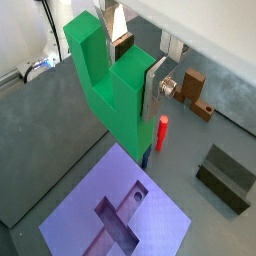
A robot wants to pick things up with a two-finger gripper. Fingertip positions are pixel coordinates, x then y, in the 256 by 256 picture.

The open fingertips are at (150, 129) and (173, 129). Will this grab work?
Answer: Yes

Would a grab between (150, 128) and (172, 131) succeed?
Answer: Yes

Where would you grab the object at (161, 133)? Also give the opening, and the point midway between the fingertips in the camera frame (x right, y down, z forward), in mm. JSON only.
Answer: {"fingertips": [[154, 127], [169, 132]], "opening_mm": 42, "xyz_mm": [103, 1, 437]}

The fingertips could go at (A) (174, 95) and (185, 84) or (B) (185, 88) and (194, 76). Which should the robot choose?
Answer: B

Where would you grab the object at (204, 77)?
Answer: [[182, 76], [205, 91]]

